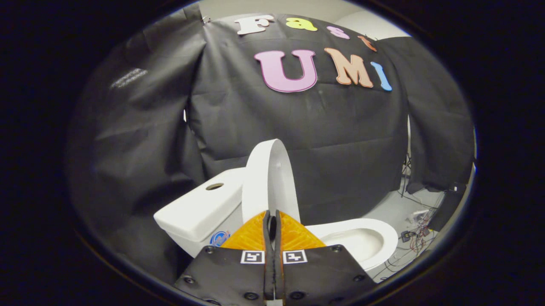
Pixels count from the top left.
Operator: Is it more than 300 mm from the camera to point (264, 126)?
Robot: yes
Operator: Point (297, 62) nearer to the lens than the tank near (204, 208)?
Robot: no
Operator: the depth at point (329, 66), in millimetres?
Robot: About 545 mm from the camera.
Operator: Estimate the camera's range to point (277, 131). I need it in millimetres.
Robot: I'd say 609 mm.
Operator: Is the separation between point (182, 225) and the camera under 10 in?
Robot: yes
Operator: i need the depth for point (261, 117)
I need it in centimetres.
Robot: It's 59.0 cm away.
